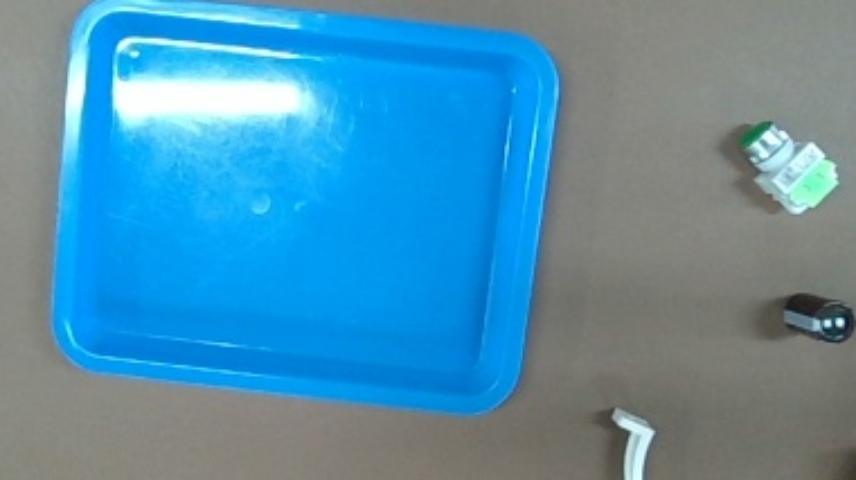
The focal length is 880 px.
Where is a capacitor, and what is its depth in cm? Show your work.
Pixel: (809, 314)
Edges: (785, 310), (855, 326)
Apparent size = √((855 - 785)² + (326 - 310)²) = 72 px
True size ≈ 4.6 cm
Depth = focal length · true size / apparent size = 880 · 4.6 / 72 = 56.2 cm
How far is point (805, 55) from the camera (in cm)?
60.4
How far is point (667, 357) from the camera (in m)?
0.636
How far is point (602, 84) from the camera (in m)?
0.612
